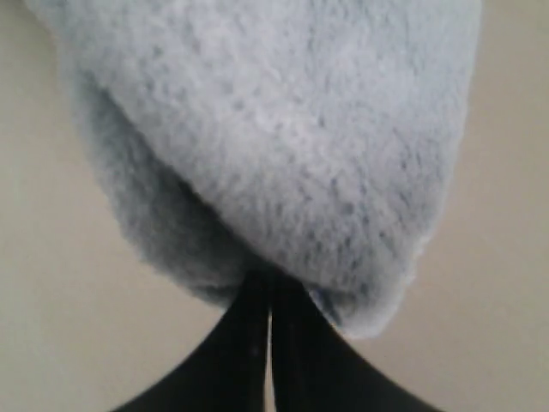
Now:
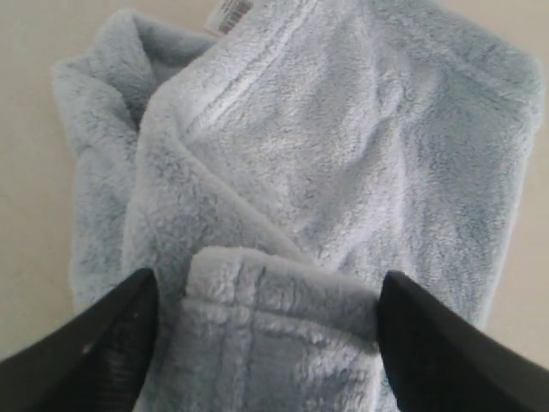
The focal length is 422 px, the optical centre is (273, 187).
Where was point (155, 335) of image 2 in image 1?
on the gripper
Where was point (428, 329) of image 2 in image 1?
on the gripper
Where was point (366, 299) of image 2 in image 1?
moved
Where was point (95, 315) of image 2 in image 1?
on the gripper
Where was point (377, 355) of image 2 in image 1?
moved
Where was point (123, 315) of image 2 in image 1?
on the gripper
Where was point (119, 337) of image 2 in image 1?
on the gripper
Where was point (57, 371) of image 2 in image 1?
on the gripper
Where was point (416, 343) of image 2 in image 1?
on the gripper
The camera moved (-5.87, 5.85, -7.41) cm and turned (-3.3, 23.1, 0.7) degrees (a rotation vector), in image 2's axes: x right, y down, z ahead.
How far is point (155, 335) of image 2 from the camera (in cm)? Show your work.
In image 1: it moves with the camera, so can't triangulate
Depth ≈ 11.6 cm
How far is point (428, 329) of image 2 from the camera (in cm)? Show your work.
In image 1: it moves with the camera, so can't triangulate
Depth ≈ 9.0 cm
